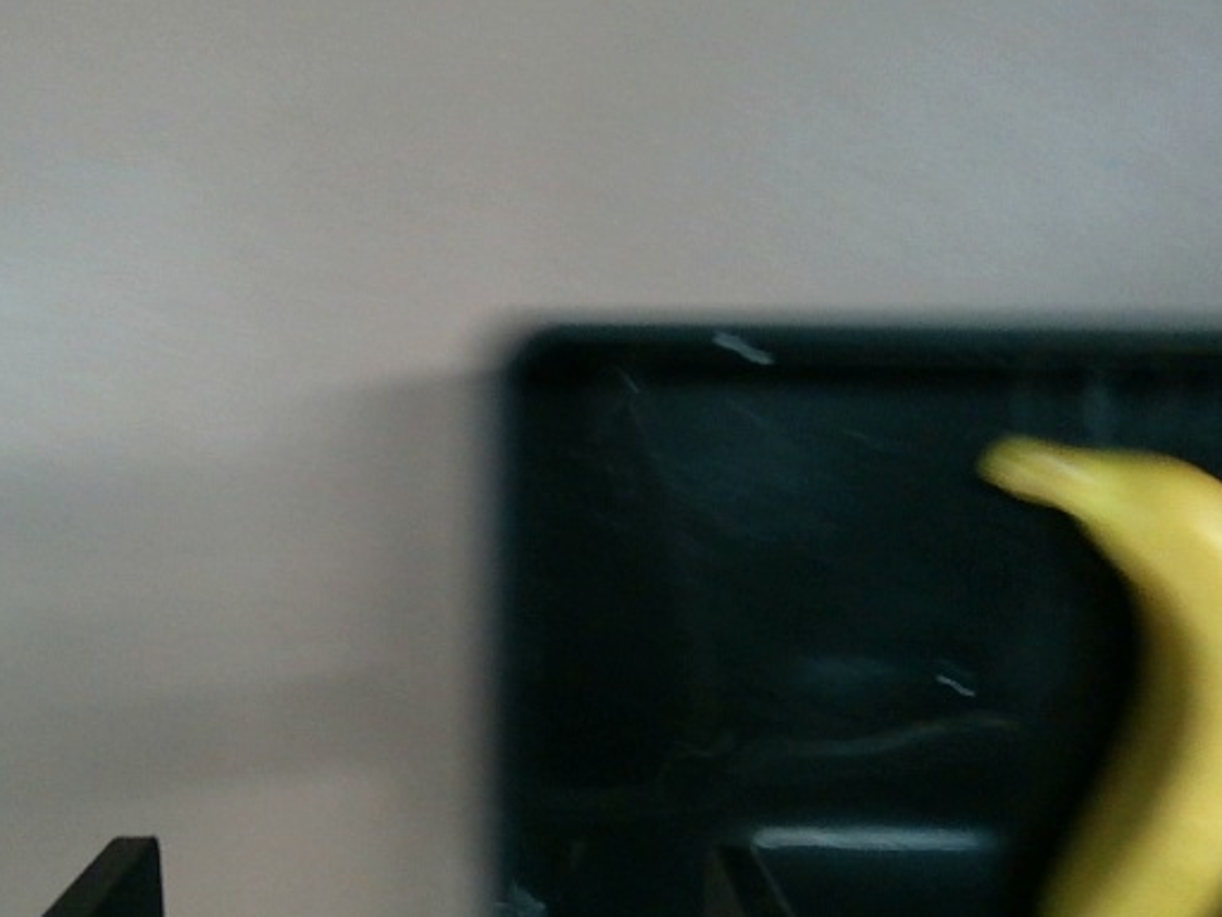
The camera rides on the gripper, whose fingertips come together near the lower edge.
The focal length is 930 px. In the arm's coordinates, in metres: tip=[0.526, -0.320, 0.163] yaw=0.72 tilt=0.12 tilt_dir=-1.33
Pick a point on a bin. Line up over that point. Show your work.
Bin: pixel (746, 579)
Going straight down, the gripper lands at: (487, 626)
Error right in the image ≈ 0.090 m
Error up in the image ≈ 0.017 m
Image right, in the arm's axes = (cos(yaw), sin(yaw)) = (cos(0.72), sin(0.72)) = (0.752, 0.659)
Image up, in the arm's axes = (-sin(yaw), cos(yaw)) = (-0.659, 0.752)
Move = error right * image right + error up * image up = 0.090 * (0.752, 0.659) + 0.017 * (-0.659, 0.752) = (0.056, 0.072) m
New position = tip + move = (0.526, -0.320) + (0.056, 0.072) = (0.582, -0.248) m
Distance to move = sqrt(0.056^2 + 0.072^2) = 0.091 m
Lined up before the move (within 0.02 m)? 0.091 >= 0.02, so no
